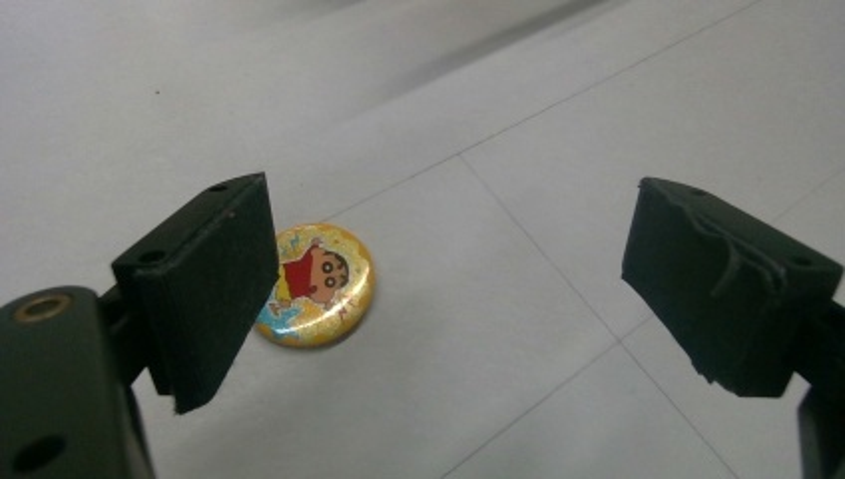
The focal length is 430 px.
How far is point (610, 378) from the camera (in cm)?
13.7
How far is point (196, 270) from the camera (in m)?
0.069
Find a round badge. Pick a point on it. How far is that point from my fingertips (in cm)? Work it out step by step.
Where the fingertips would meet: at (441, 220), depth ≈ 10.8 cm
Round badge: at (321, 294), depth ≈ 14.1 cm
Ahead = object depth - fingertip depth = 14.1 - 10.8 = 3.3 cm
Right of the fingertips ≈ -3.8 cm
Down from the fingertips ≈ 2.2 cm
Total distance = √(ahead² + right² + down²) = √(3.3² + (-3.8)² + 2.2²) = 5.5 cm
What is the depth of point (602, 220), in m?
0.165
